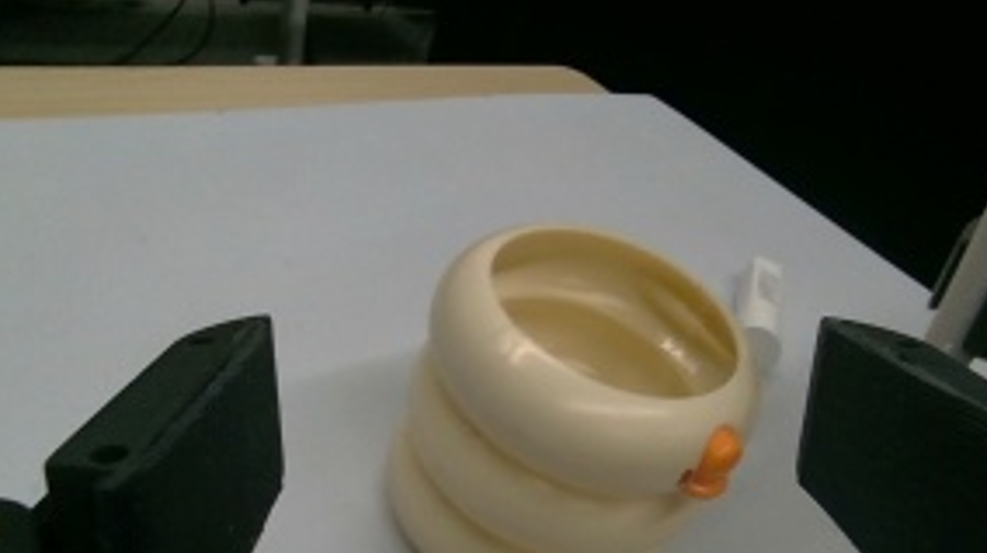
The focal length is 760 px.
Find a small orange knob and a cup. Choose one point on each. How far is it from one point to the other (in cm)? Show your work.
Small orange knob: pixel (710, 457), depth ≈ 19.9 cm
Cup: pixel (571, 422), depth ≈ 19.3 cm
Offset in the image plane ≈ 3.9 cm
Depth offset = 19.9 - 19.3 = 0.6 cm
Straight-line distance = √(offset in the image plane² + depth offset²) = √(3.9² + 0.6²) = 3.9 cm
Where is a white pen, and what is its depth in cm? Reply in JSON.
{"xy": [759, 307], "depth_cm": 40.0}
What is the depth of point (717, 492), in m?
0.21
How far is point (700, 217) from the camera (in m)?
0.52
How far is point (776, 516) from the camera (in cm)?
32.2
